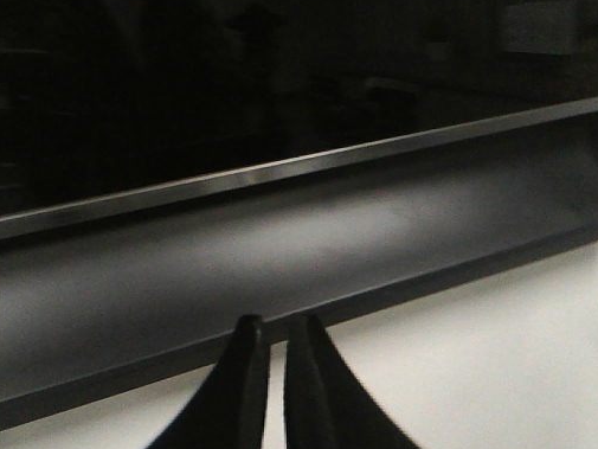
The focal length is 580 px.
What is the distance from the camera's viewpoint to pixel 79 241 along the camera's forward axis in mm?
386

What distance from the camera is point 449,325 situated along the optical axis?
56.4 centimetres

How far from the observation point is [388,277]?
0.457 metres

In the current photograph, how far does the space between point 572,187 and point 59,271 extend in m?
0.442

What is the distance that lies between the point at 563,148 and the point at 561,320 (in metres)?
0.184

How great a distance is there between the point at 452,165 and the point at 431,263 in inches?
3.57

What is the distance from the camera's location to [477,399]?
59.1 centimetres

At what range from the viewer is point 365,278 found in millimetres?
451

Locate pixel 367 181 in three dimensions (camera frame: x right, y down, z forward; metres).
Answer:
(0.055, -0.034, 0.470)

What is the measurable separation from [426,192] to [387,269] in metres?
0.078

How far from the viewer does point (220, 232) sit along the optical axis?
42.2 cm

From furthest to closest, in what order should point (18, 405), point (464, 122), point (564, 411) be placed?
point (564, 411)
point (464, 122)
point (18, 405)

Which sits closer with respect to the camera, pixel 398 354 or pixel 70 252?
pixel 70 252

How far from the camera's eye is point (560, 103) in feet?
1.645

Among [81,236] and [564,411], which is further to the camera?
[564,411]

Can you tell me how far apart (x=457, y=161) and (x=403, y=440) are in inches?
17.82

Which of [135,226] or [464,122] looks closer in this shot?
[135,226]

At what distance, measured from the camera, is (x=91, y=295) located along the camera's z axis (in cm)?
38.7

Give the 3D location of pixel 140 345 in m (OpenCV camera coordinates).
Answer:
(-0.105, 0.080, 0.391)

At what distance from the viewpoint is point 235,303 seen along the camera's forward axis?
416 mm

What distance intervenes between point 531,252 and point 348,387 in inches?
17.60

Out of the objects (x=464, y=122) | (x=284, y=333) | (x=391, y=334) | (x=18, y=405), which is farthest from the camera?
(x=391, y=334)

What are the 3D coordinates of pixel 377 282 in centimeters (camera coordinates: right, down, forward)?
(6.0, 4.4, 45.3)
